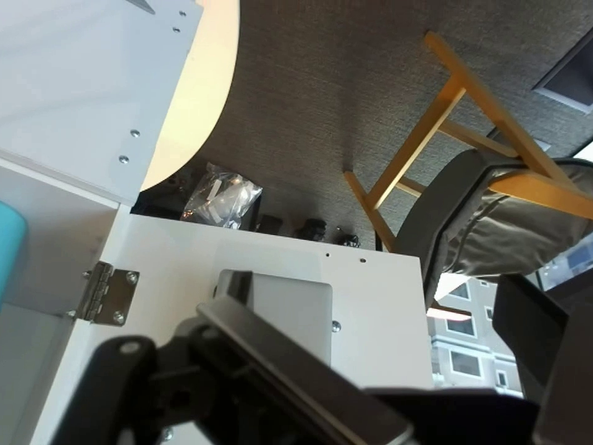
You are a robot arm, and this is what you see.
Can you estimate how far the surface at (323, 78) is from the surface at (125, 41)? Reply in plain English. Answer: In the real scene, the surface at (125, 41) and the surface at (323, 78) are separated by 1.41 meters, point to point.
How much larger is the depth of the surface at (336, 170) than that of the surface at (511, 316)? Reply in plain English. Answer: Subtracting the depth of the surface at (511, 316) from that of the surface at (336, 170) gives 2.10 meters.
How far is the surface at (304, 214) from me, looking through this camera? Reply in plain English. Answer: From the viewpoint of this photo, the surface at (304, 214) is 2.56 meters away.
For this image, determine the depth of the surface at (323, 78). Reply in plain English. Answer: The distance from the camera to the surface at (323, 78) comes out to 1.79 meters.
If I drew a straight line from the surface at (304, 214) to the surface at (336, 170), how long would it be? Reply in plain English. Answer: Going straight from the surface at (304, 214) to the surface at (336, 170) covers 0.41 meters.
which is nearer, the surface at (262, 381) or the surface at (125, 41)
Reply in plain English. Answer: In the depth comparison of the surface at (262, 381) and the surface at (125, 41), the closer one is the surface at (262, 381).
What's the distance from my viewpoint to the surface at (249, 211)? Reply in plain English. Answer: The camera is separated from the surface at (249, 211) by 2.44 meters.
